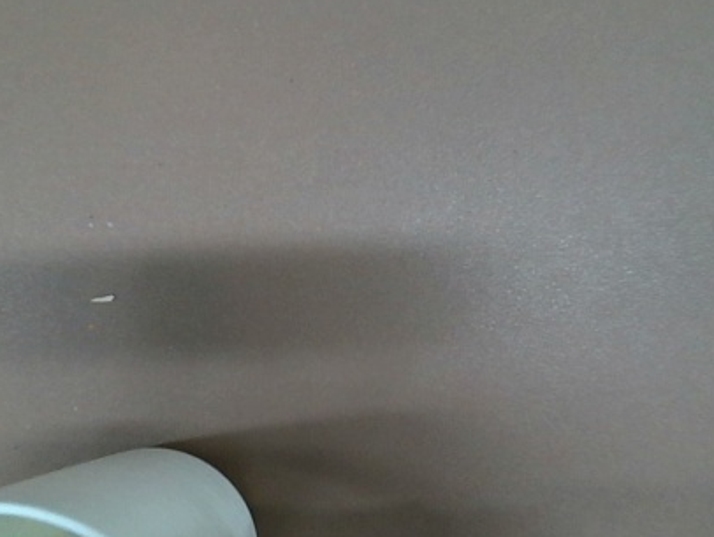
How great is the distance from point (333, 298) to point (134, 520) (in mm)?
82

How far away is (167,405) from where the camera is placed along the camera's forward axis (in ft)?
0.608

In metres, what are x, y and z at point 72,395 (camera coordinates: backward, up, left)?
(-0.187, -0.036, 0.080)

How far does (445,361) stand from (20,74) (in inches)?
5.60

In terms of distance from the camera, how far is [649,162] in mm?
183

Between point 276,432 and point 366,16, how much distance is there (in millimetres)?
115

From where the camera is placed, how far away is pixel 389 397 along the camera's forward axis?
183 millimetres

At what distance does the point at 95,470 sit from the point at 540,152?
138mm

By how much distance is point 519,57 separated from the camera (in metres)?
0.185

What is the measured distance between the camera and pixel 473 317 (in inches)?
7.21

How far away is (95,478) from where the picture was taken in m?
0.146

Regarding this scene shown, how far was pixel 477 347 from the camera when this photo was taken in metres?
0.183

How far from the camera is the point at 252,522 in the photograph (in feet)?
0.592

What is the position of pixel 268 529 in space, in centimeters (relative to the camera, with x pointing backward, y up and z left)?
(-18.3, -7.2, 2.5)

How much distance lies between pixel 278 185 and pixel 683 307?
0.112m

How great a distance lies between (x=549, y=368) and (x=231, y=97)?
0.113 meters

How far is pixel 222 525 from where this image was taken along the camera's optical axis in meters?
0.153

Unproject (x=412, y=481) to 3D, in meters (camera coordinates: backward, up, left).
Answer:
(-0.182, -0.058, -0.015)
